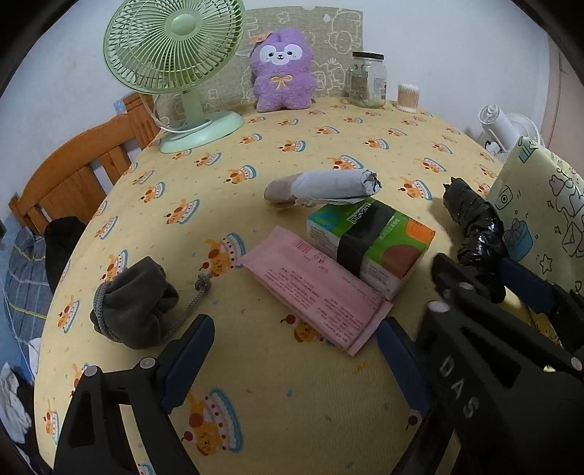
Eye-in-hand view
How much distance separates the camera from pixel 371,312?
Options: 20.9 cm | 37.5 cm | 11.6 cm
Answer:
11.6 cm
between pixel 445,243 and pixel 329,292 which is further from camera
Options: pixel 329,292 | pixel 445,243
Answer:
pixel 445,243
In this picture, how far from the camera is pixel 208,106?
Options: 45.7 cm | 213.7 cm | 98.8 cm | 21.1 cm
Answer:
45.7 cm
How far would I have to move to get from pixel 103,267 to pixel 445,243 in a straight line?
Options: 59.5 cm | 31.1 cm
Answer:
31.1 cm
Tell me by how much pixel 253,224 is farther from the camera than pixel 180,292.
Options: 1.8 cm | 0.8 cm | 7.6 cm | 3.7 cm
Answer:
3.7 cm
